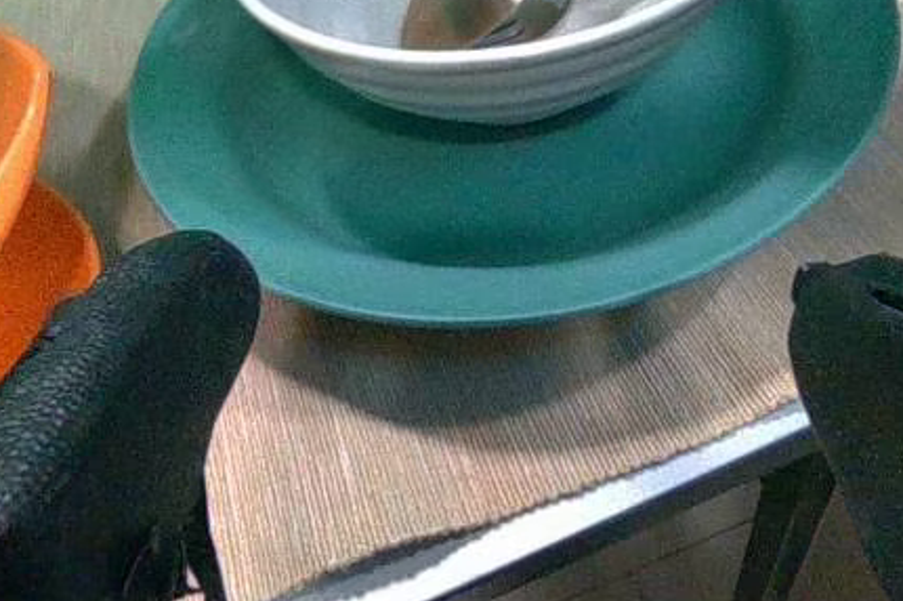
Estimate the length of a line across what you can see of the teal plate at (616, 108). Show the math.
True span: about 19.9 cm
Opposite edges: (137, 168), (896, 74)
Span in the image = sqrt((896 - 137)^2 + (168 - 74)^2) = 765 px
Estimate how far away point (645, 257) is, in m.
0.20
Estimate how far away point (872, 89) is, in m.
0.21
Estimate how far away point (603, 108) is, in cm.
25.9
